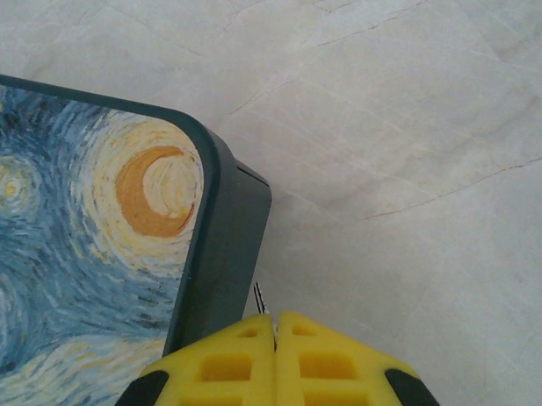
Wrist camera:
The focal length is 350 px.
- What's the camera's distance to the key near (258, 298)?
- About 14.1 cm.
- If you stretched a string from the spot at pixel (208, 267) straight to the key near (258, 298), how long would it be?
- That's roughly 6.6 cm.
- Who's farther from the camera here, the spot at pixel (286, 321) or the spot at pixel (430, 303)?
- The spot at pixel (430, 303) is more distant.
- If I'm looking through this camera, how far away is the spot at pixel (482, 14)?
- 13.5 cm from the camera.
- I need to know: is the spot at pixel (208, 267) nearer the camera than the spot at pixel (376, 62) is? Answer yes or no.
- Yes
